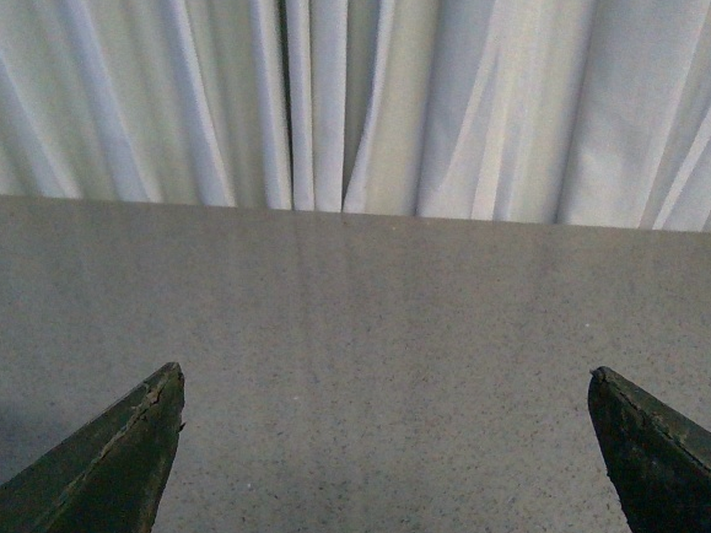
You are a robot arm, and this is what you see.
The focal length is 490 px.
<question>How far away from the viewer does point x=101, y=152 sit in mm?</question>
<answer>Around 713mm.</answer>
<question>hey which is further back, point x=233, y=436 or point x=14, y=342</question>
<answer>Point x=14, y=342.</answer>
<question>I need to know which is nearer the camera, point x=484, y=236 or point x=305, y=355.</question>
<answer>Point x=305, y=355.</answer>
<question>What depth would a depth sensor at the camera report for point x=440, y=366 in mm?</question>
<answer>Around 413mm.</answer>
<question>Straight-line distance, point x=305, y=355 to point x=151, y=165 in mm?</question>
<answer>Around 440mm.</answer>
<question>What is the depth value of point x=151, y=165 in mm?</question>
<answer>Around 707mm.</answer>
<question>What is the true 3D distance from point x=440, y=366 to point x=101, y=152 in mm?</question>
<answer>Around 594mm.</answer>
